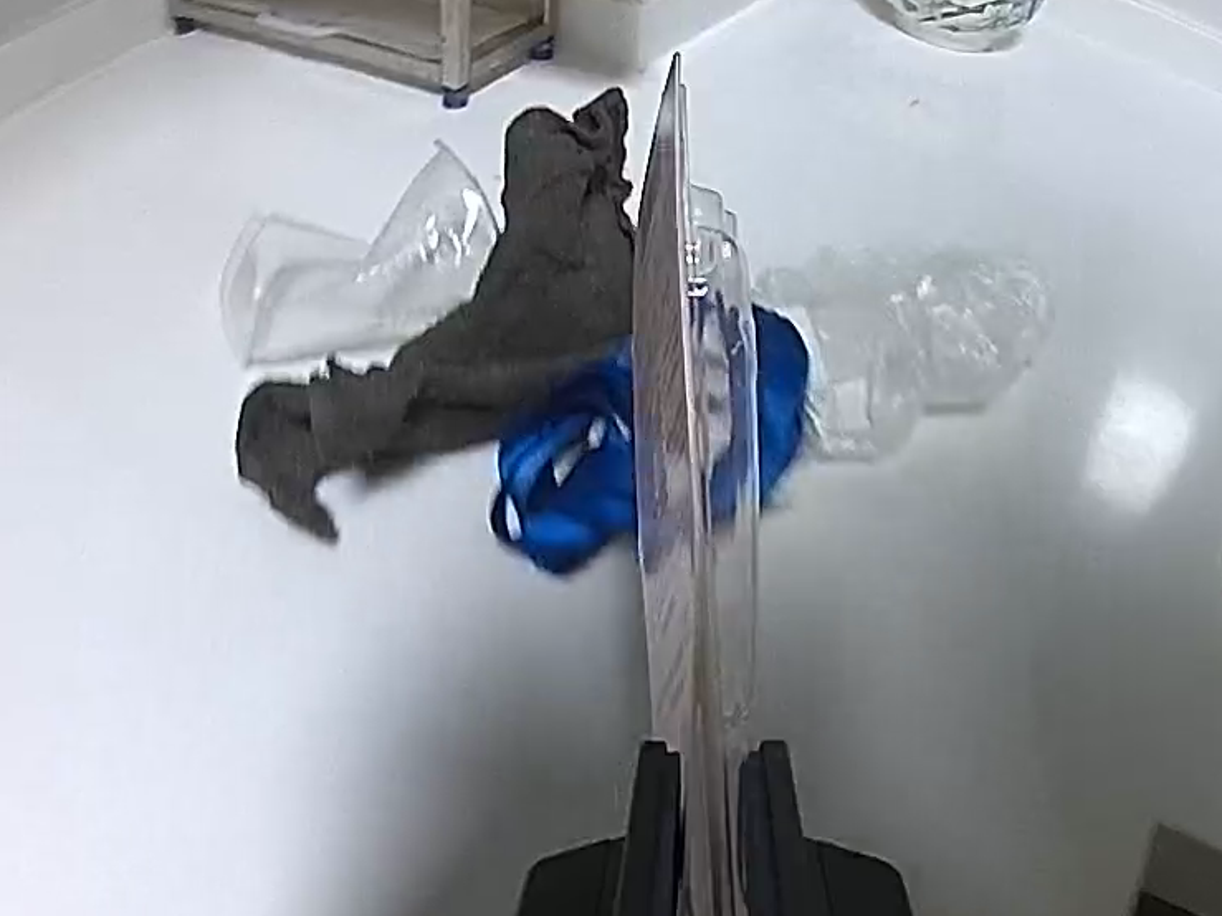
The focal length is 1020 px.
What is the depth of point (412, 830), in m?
0.217
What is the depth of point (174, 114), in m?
0.414
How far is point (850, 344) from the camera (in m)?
0.343
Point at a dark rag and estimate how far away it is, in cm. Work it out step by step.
Pixel: (549, 300)
Opposite edges: (290, 518), (624, 172)
Apparent size = √((624 - 290)² + (518 - 172)²) = 481 px
True size ≈ 13.9 cm
Depth = focal length · true size / apparent size = 1020 · 13.9 / 481 = 29.5 cm
